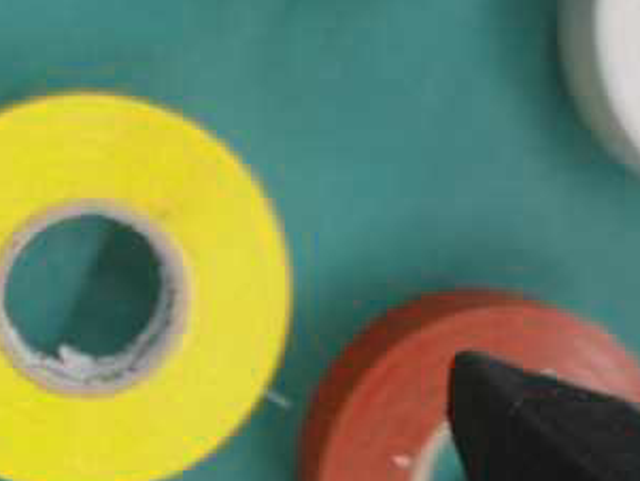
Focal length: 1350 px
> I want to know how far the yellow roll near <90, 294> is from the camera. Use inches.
10.5 in.
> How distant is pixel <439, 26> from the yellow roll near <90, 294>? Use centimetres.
8.8 cm.
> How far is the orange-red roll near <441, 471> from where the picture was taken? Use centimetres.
28.6 cm.
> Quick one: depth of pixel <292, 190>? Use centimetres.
27.4 cm.
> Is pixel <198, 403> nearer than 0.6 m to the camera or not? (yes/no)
Yes.
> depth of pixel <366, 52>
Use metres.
0.275 m.
